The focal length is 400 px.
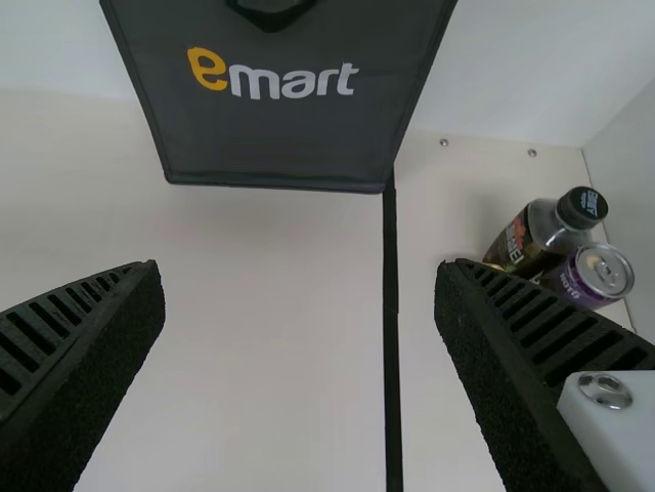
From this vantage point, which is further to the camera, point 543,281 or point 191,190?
point 191,190

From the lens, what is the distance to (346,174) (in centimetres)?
51.8

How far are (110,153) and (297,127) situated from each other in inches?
11.36

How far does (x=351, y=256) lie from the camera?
0.51m

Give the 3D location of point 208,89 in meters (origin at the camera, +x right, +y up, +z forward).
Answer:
(-0.113, 0.147, 0.378)

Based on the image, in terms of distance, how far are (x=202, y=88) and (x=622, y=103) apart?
552mm

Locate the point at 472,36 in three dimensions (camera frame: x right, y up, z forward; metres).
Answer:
(0.171, 0.248, 0.474)

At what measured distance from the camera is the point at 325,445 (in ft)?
1.34

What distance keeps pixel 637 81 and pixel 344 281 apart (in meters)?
0.46

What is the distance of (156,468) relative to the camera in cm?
38.5

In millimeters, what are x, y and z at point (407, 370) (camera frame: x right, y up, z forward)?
(89, -140, 450)

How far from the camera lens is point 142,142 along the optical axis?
1.819 feet

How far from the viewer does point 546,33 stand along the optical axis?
0.47m

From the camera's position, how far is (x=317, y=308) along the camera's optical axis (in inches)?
18.61

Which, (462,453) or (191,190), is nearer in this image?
(462,453)

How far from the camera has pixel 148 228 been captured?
1.637ft

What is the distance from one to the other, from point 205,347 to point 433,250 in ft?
0.99

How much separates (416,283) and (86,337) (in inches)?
17.64

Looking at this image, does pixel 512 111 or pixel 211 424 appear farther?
pixel 512 111

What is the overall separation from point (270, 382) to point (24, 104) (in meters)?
0.53

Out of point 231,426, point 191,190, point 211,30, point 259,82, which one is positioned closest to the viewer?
point 211,30

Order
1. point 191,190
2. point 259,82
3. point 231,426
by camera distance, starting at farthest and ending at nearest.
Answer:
point 191,190 > point 231,426 > point 259,82

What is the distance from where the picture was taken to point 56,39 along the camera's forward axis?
19.68 inches
